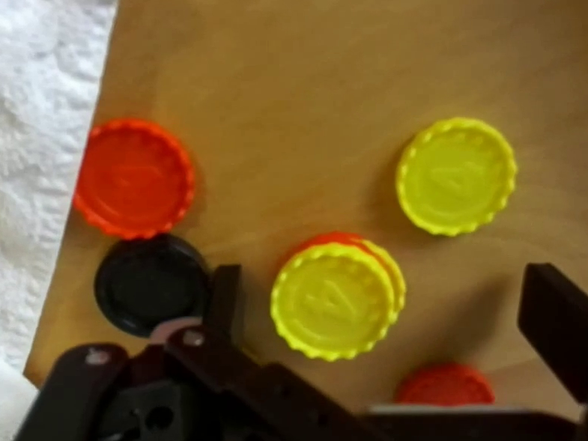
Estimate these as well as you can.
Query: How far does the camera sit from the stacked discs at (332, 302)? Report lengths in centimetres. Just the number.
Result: 14.7
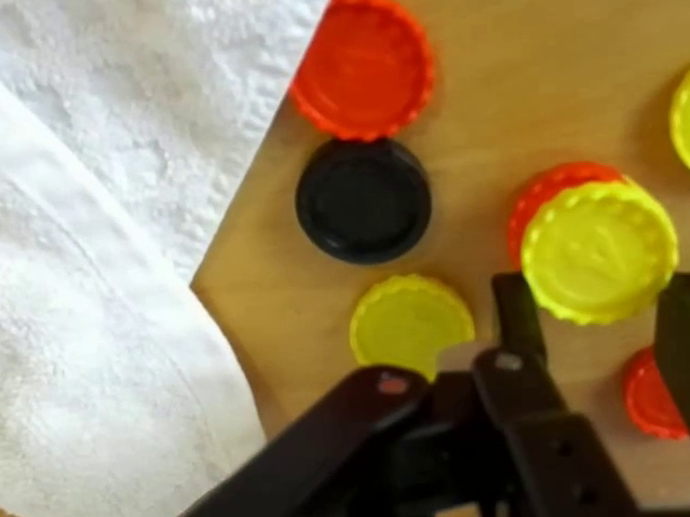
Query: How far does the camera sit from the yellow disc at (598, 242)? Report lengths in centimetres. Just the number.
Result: 15.7
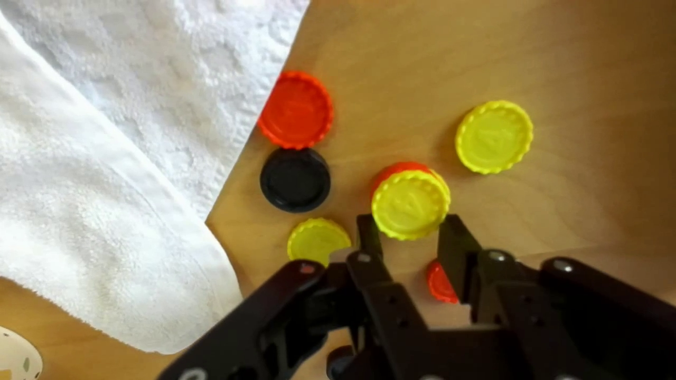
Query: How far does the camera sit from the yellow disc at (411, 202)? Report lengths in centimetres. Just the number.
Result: 15.9
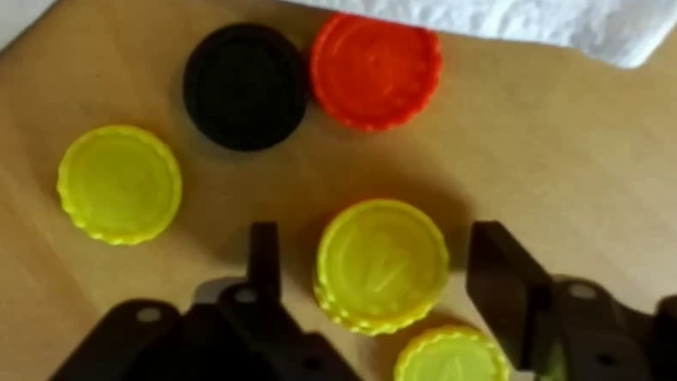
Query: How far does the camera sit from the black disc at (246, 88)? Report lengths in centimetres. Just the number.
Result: 15.2
